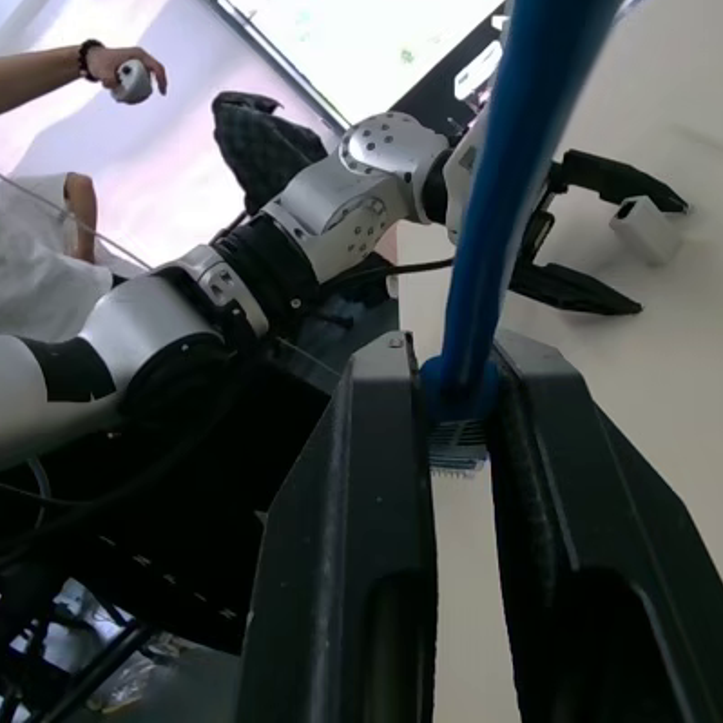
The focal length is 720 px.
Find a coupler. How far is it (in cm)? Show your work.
Position in the image: (647, 229)
Edges: (619, 206), (673, 255)
Apparent size = sqrt((673 - 619)^2 + (255 - 206)^2) = 73 px
True size ≈ 3.8 cm
Distance from the camera = focal length * true size / apparent size = 720 * 3.8 / 73 = 37.5 cm
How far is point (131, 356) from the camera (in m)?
0.372
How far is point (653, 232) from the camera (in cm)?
37.8
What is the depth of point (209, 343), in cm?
38.2
